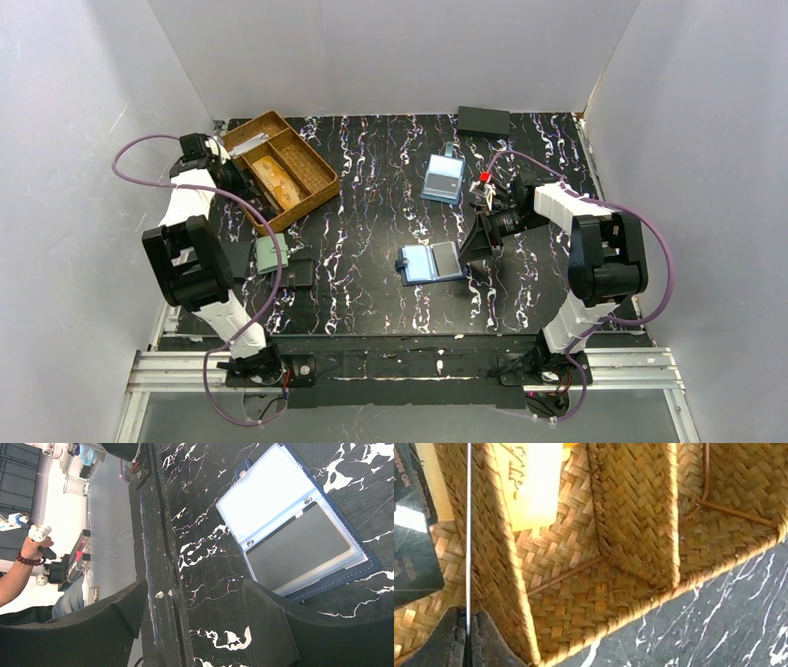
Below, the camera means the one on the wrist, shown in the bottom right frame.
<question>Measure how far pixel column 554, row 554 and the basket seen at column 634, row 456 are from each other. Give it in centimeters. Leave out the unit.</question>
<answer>7.2</answer>
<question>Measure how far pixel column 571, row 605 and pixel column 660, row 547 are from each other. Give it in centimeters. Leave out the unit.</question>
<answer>5.3</answer>
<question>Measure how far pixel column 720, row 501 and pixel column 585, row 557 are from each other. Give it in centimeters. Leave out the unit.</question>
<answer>9.3</answer>
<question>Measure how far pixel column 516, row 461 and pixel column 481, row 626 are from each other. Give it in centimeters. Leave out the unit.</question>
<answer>13.0</answer>
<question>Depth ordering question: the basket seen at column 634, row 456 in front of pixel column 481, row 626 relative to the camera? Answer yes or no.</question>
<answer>No.</answer>
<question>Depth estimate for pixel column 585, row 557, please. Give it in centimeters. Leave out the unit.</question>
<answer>29.2</answer>
